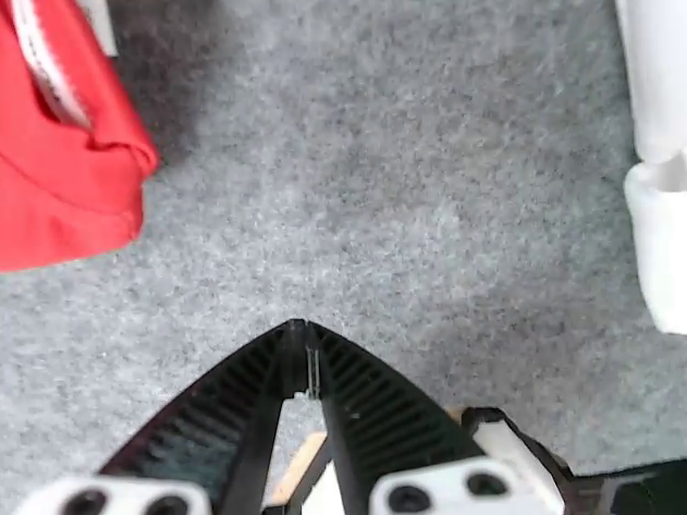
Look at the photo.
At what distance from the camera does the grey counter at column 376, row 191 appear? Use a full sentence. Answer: The grey counter at column 376, row 191 lies at roughly 144 millimeters from the camera.
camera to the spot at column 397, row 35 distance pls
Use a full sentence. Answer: From where the picture was taken, the spot at column 397, row 35 is about 123 millimeters away.
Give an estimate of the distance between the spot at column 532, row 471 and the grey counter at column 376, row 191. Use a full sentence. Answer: The actual distance between the spot at column 532, row 471 and the grey counter at column 376, row 191 is close to 133 millimeters.
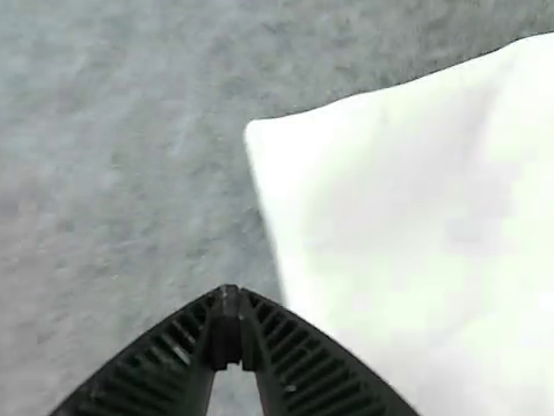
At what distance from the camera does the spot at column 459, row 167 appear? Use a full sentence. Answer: The spot at column 459, row 167 lies at roughly 217 millimeters from the camera.
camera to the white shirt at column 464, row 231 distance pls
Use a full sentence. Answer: From where the picture was taken, the white shirt at column 464, row 231 is about 214 millimeters away.
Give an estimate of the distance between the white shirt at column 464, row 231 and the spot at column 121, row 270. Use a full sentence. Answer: The actual distance between the white shirt at column 464, row 231 and the spot at column 121, row 270 is close to 138 millimeters.
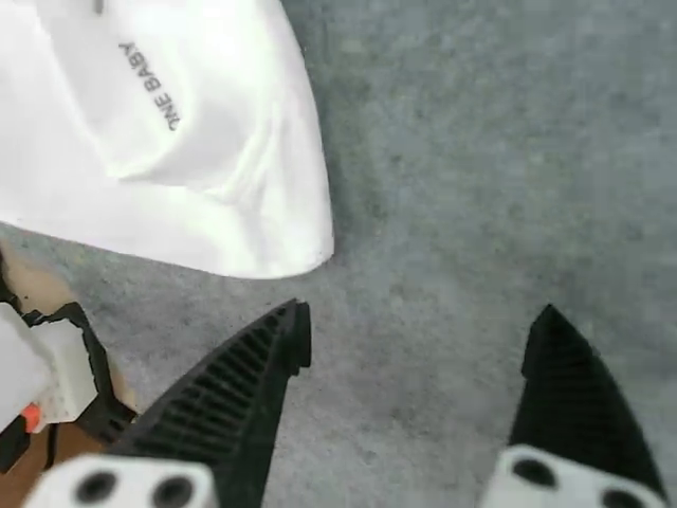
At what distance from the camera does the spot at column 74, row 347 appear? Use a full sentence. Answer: The spot at column 74, row 347 lies at roughly 231 millimeters from the camera.
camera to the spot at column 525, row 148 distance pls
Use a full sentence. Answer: From where the picture was taken, the spot at column 525, row 148 is about 131 millimeters away.
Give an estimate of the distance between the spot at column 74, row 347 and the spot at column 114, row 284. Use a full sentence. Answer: The actual distance between the spot at column 74, row 347 and the spot at column 114, row 284 is close to 56 millimeters.
